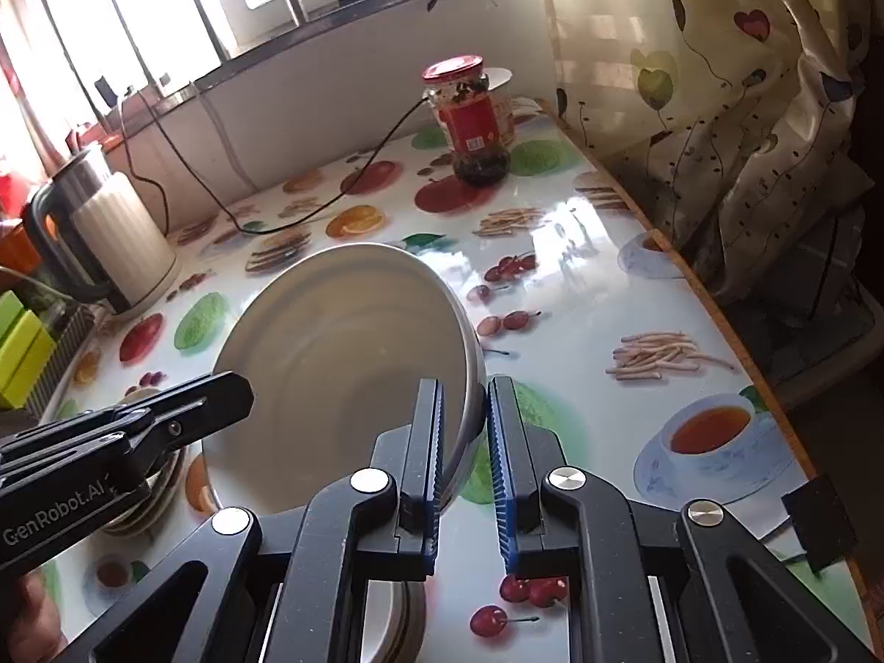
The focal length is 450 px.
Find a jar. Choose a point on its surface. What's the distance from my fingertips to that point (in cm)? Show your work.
Where the fingertips would meet: pixel (461, 397), depth ~ 12.9 cm
Jar: pixel (456, 82), depth ~ 42.3 cm
Forward = object depth - fingertip depth = 42.3 - 12.9 = 29.4 cm
Right of the fingertips ~ -0.2 cm
Down from the fingertips ~ -22.8 cm
Total distance = sqrt(forward**2 + right**2 + down**2) = sqrt(29.4**2 + (-0.2)**2 + (-22.8)**2) = 37.2 cm
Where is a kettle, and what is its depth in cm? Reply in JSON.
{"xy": [110, 254], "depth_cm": 47.6}
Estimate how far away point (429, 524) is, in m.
0.072
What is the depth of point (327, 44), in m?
0.589
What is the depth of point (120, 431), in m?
0.097
